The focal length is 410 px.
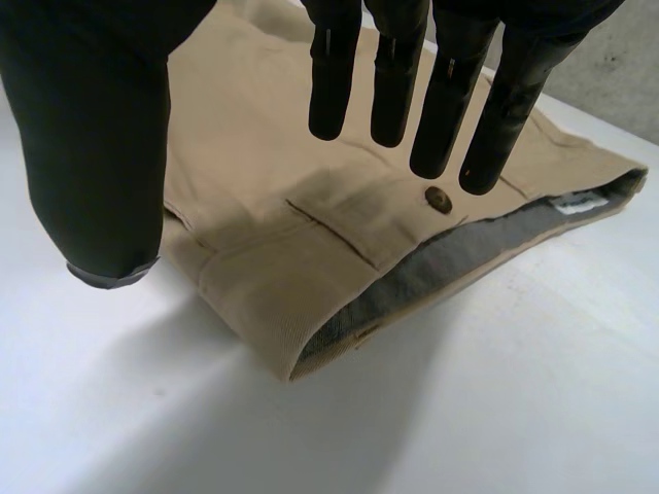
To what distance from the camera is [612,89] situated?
600 mm

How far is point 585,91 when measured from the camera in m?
0.620

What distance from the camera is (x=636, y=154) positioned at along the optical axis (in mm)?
511

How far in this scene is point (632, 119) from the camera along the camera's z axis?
59.9cm

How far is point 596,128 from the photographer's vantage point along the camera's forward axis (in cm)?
56.5

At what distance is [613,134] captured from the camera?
1.860 feet

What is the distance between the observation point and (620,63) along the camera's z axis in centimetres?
58.4
